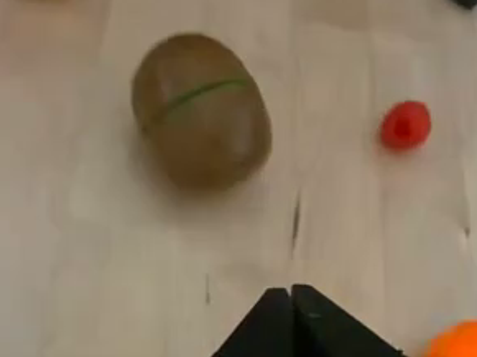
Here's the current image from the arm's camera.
How much jaw opening does the red cherry require, in cm? Format: JSON
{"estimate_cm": 2.2}
The red cherry is how far from the camera, in cm? Format: JSON
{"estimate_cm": 25.4}
